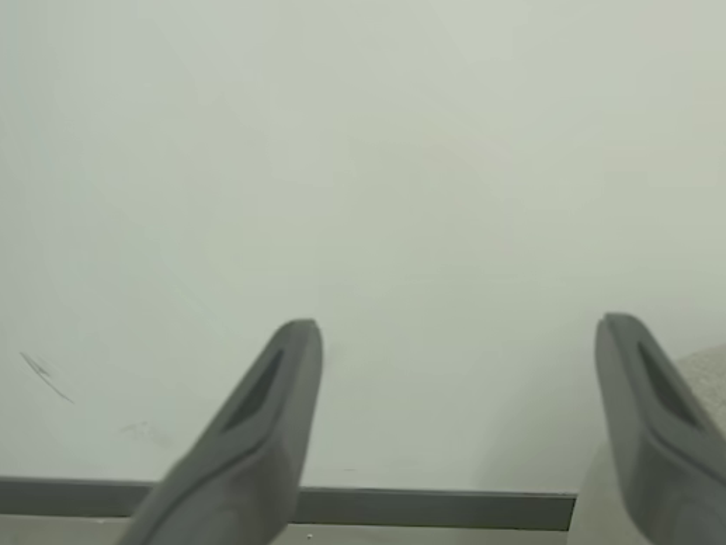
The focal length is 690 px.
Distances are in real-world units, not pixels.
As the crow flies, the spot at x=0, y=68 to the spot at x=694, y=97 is 533 mm.
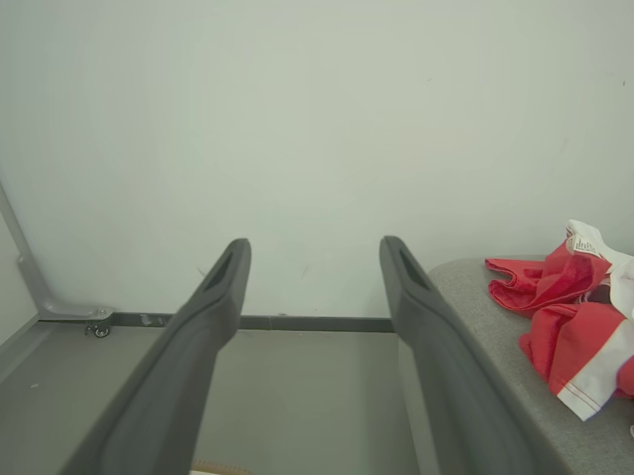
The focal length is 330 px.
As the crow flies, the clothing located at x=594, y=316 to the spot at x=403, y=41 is 534 mm.
